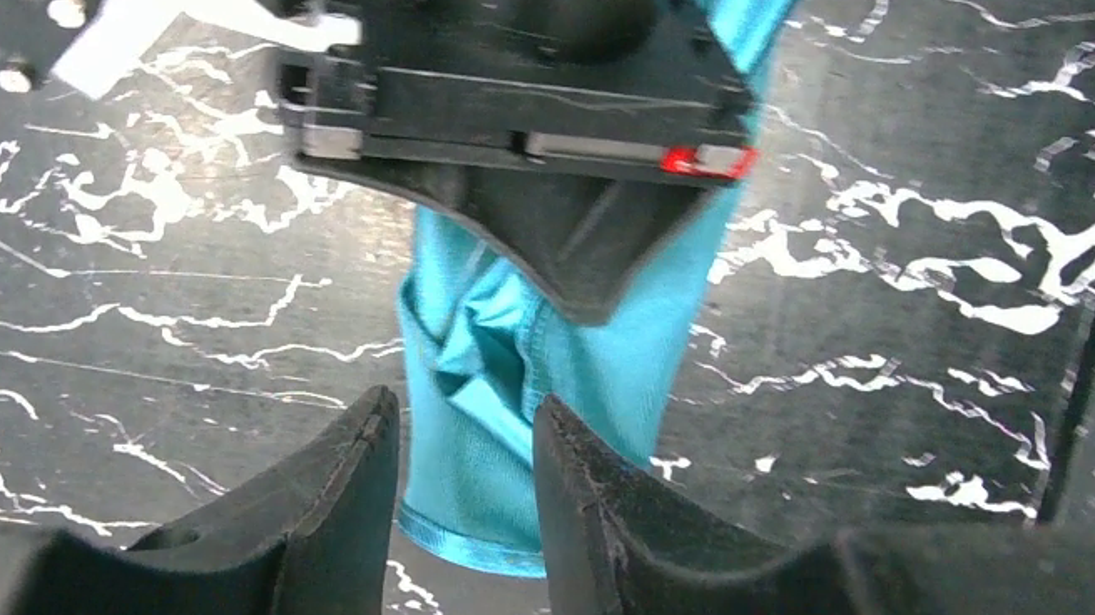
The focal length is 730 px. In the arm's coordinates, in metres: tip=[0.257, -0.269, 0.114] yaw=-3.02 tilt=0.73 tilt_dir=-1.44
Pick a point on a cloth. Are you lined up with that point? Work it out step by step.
Cloth: at (499, 355)
Where the gripper would land, going straight down: (467, 335)
Offset right in the picture ≈ 0.010 m
Offset up in the picture ≈ -0.006 m
Picture right, in the arm's axes = (cos(yaw), sin(yaw)) = (cos(-3.02), sin(-3.02)) = (-0.993, -0.121)
Picture up, in the arm's axes = (-sin(yaw), cos(yaw)) = (0.121, -0.993)
Move = offset right × picture right + offset up × picture up = 0.010 × (-0.993, -0.121) + (-0.006) × (0.121, -0.993) = (-0.011, 0.005) m
New position = tip + move = (0.257, -0.269) + (-0.011, 0.005) = (0.246, -0.264) m
Length of the move = √((-0.011)² + 0.005²) = 0.012 m
Lined up (within 0.02 m)? 0.012 < 0.02, so yes
